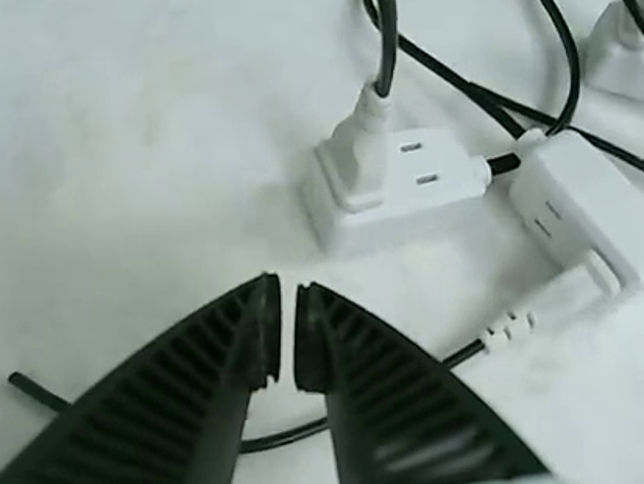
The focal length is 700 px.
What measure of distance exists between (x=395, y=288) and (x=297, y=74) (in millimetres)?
85

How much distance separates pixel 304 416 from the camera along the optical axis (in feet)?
0.598

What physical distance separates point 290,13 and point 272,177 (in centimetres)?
7.3

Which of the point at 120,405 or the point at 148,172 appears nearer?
the point at 120,405

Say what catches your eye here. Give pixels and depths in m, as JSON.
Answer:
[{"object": "white outlet socket", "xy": [399, 185], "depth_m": 0.200}, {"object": "white plug", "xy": [364, 144], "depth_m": 0.174}]

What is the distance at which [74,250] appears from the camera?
0.196 metres

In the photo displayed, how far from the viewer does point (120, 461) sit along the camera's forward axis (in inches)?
3.48

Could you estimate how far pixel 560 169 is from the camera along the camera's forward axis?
200 millimetres

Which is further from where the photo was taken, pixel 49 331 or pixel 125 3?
pixel 125 3

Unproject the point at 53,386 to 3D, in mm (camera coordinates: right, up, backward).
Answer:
(-66, -35, -178)

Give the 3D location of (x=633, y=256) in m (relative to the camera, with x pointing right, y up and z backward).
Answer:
(0.082, -0.004, -0.185)

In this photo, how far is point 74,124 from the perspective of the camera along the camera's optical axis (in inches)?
8.53

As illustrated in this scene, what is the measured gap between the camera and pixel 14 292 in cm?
18.8

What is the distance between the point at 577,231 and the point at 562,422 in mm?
52

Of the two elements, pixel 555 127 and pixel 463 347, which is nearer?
pixel 463 347

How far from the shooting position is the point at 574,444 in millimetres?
189

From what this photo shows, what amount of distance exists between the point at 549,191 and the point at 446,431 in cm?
12.4

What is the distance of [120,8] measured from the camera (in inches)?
9.57
